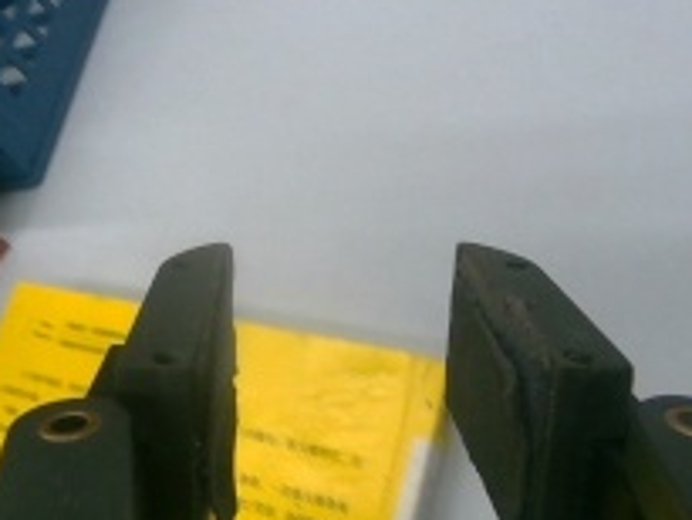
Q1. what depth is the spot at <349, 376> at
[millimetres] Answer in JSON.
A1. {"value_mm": 185}

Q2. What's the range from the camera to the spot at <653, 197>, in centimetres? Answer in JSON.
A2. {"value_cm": 20.4}

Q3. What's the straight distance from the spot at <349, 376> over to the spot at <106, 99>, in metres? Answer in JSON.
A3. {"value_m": 0.181}

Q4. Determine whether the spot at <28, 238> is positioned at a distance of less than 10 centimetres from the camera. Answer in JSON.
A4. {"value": false}

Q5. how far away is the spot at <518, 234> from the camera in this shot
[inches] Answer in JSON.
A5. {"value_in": 8.3}

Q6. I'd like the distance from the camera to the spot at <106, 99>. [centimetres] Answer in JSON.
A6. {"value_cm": 30.0}

